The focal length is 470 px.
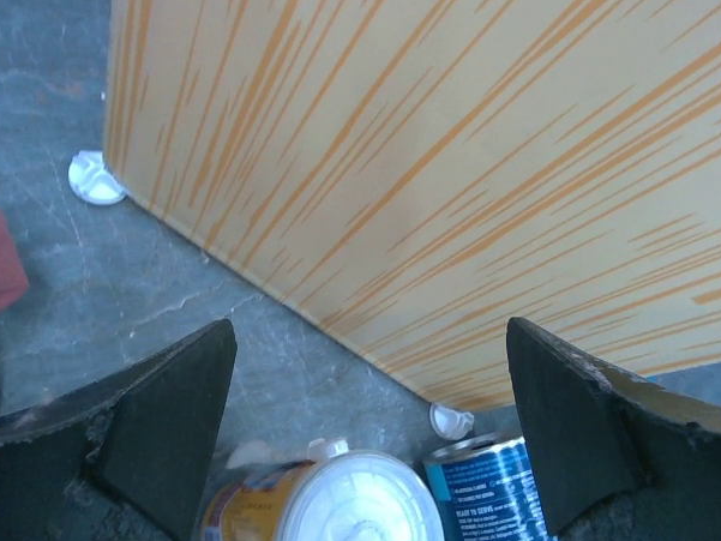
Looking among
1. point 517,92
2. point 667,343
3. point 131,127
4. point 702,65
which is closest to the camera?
point 702,65

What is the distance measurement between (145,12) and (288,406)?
23.4cm

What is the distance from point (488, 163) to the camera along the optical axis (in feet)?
0.580

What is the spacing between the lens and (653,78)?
13.2cm

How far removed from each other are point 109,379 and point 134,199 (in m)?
0.234

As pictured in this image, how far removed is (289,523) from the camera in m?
0.157

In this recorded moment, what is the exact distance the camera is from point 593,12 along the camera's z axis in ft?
0.413

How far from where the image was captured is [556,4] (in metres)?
0.129

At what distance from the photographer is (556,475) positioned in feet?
0.340

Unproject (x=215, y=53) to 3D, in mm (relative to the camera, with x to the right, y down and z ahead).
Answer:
(-59, -88, 191)

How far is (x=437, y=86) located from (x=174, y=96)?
0.420 ft

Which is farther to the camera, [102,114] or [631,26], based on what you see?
[102,114]

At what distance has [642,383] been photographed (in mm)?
88

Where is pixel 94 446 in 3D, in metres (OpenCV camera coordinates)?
(-0.045, 0.030, 0.080)

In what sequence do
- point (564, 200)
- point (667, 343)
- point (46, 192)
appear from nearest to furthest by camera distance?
point (564, 200) < point (667, 343) < point (46, 192)

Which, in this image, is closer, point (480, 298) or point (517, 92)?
point (517, 92)

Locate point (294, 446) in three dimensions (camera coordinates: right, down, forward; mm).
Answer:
(-43, 114, 305)

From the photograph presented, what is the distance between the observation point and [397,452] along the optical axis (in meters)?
0.335

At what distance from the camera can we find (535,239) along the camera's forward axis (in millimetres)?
195

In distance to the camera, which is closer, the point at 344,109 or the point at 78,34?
the point at 344,109

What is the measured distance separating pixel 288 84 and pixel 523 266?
128 mm

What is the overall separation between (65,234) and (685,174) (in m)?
0.321

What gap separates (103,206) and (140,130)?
0.276 ft
